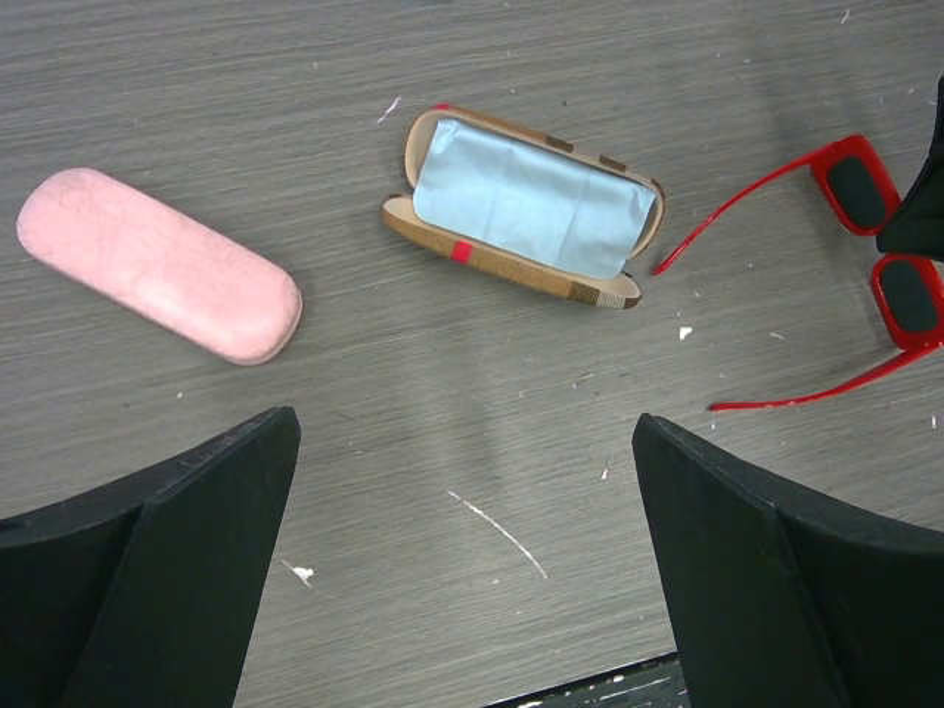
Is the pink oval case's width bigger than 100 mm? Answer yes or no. no
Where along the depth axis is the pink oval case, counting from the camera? 307 mm
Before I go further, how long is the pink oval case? 161 mm
